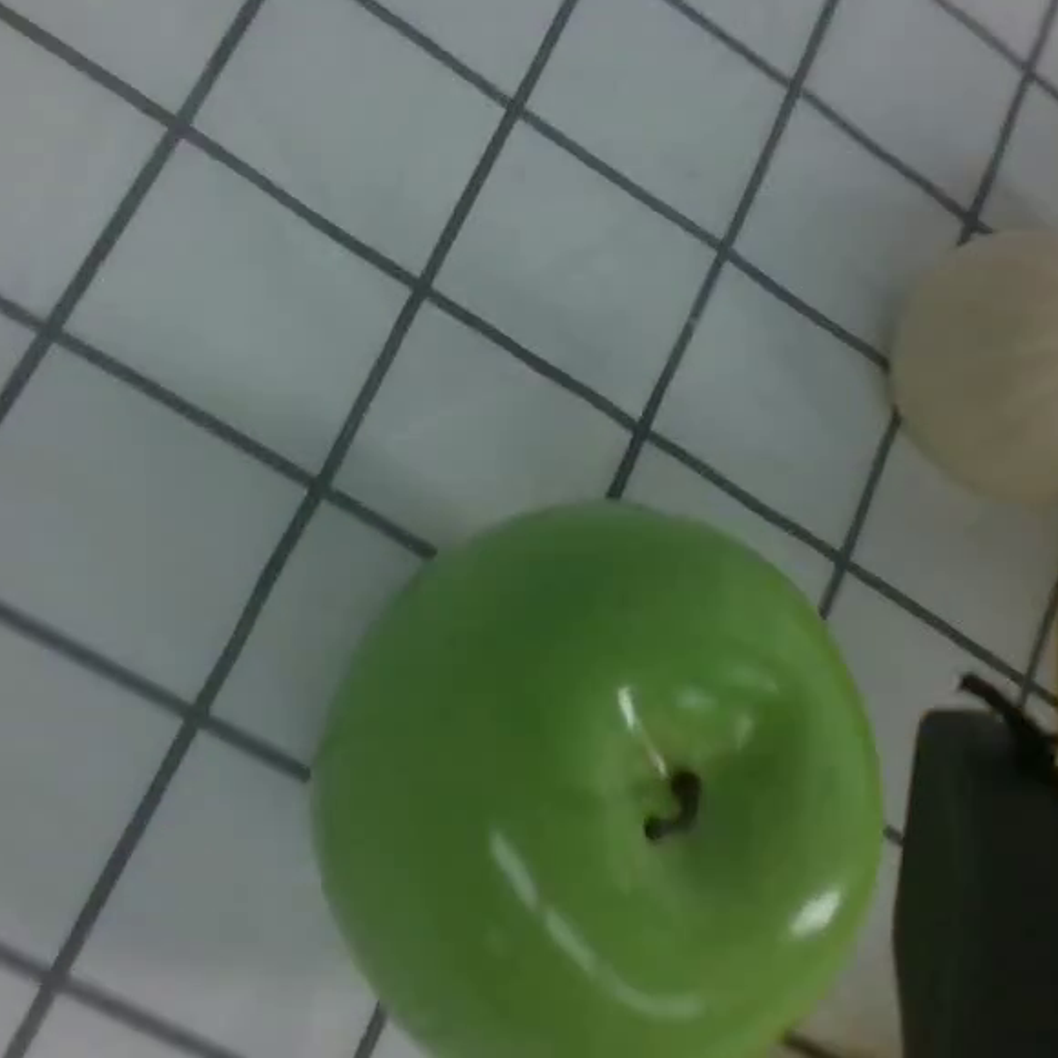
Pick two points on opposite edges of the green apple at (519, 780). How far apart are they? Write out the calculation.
True size ≈ 7.7 cm
Edge pixels: (314, 780), (878, 780)
Size in the image = 878 - 314 = 564 px
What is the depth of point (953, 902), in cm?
9.7
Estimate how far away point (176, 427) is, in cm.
25.4
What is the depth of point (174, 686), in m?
0.247
